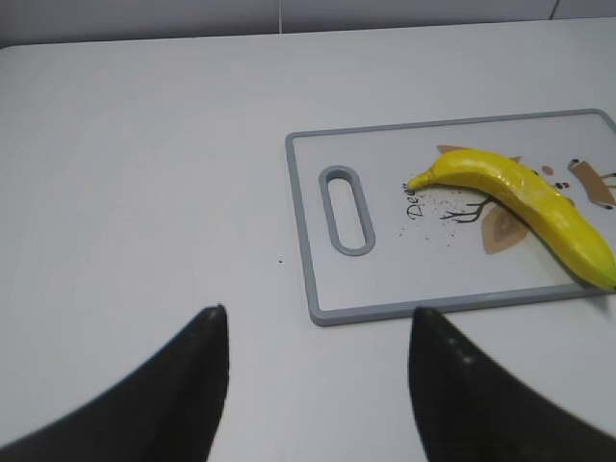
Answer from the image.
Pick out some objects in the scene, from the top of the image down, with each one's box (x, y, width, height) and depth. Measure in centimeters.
1. white cutting board: [287, 110, 329, 215], 40.4 cm
2. yellow banana: [408, 149, 208, 142], 40.1 cm

